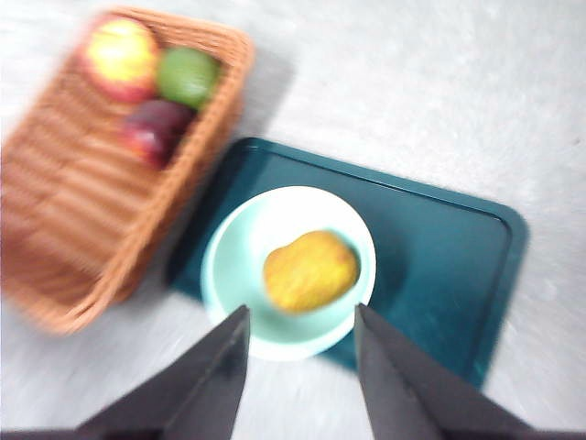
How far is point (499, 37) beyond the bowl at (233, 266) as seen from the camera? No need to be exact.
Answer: 7 cm
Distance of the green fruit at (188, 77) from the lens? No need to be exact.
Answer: 36 cm
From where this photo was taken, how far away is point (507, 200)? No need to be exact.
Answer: 33 cm
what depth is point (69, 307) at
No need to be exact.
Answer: 31 cm
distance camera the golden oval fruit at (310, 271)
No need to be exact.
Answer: 29 cm
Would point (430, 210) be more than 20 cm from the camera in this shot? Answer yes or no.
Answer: yes
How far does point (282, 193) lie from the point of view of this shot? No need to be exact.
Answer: 31 cm
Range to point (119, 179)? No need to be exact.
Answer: 41 cm
